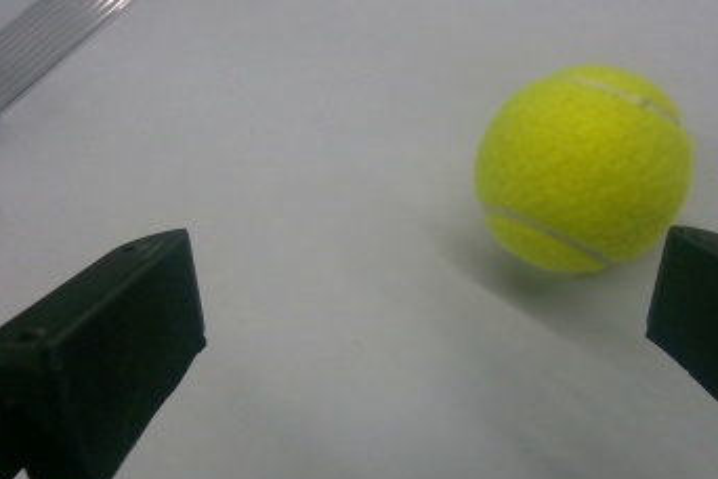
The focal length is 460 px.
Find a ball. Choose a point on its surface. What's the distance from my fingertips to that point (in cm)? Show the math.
Where the fingertips would meet: at (427, 278), depth ≈ 11.2 cm
Ball: at (584, 167), depth ≈ 12.2 cm
Ahead = object depth - fingertip depth = 12.2 - 11.2 = 1.0 cm
Right of the fingertips ≈ 4.3 cm
Down from the fingertips ≈ -2.9 cm
Distance = √(ahead² + right² + down²) = √(1.0² + 4.3² + (-2.9)²) = 5.3 cm
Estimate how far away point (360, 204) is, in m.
0.209
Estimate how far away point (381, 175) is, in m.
0.213
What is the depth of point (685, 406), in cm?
14.3
